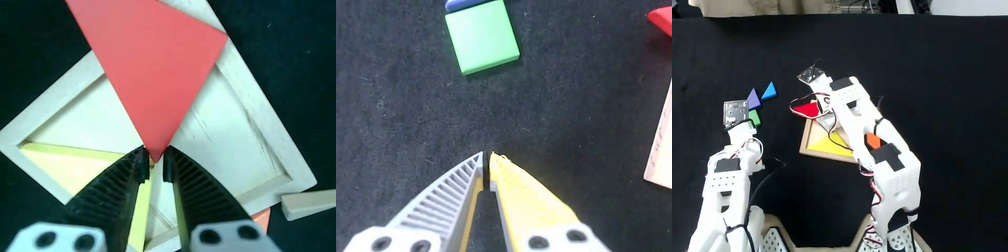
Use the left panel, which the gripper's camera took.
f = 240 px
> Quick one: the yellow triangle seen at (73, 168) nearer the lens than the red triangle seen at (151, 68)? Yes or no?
no
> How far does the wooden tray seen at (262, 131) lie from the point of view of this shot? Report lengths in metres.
Roughly 0.119 m.
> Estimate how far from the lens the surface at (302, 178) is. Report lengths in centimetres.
I'd estimate 13.0 cm.
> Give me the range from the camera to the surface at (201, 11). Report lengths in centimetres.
9.8 cm or so.
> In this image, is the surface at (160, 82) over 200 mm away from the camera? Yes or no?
no
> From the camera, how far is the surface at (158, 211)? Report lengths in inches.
6.2 in from the camera.
